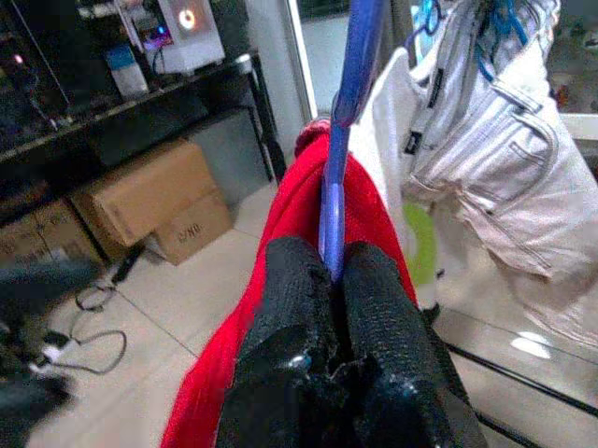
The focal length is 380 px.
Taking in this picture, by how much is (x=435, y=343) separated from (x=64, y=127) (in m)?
1.458

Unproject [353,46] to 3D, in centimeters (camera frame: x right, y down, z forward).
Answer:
(1.1, -3.3, 7.1)

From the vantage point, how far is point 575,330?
0.522m

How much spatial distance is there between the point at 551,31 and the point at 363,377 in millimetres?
494

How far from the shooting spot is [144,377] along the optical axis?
110.7 cm

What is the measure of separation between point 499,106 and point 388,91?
0.138 m

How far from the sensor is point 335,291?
0.079m

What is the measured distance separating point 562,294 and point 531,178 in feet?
0.649

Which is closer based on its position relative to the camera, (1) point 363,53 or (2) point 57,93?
(1) point 363,53

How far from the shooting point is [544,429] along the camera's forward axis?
2.502ft

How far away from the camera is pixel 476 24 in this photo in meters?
0.521

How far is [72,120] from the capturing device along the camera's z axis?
1251 millimetres

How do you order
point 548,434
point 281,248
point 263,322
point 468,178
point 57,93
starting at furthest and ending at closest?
point 57,93 > point 548,434 > point 468,178 > point 281,248 > point 263,322

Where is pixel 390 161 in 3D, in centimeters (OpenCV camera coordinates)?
(12.5, -7.6, 50.2)

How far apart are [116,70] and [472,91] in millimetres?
1284

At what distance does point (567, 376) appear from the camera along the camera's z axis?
839mm

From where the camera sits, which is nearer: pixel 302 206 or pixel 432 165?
pixel 302 206

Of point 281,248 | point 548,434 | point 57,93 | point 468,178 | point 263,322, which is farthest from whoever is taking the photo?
point 57,93

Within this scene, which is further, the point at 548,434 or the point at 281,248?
the point at 548,434

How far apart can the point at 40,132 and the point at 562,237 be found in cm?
145.2

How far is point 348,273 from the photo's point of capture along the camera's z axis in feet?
0.261

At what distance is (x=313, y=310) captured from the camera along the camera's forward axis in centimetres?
6.4

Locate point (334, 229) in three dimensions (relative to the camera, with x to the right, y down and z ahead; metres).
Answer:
(0.009, 0.002, 0.089)
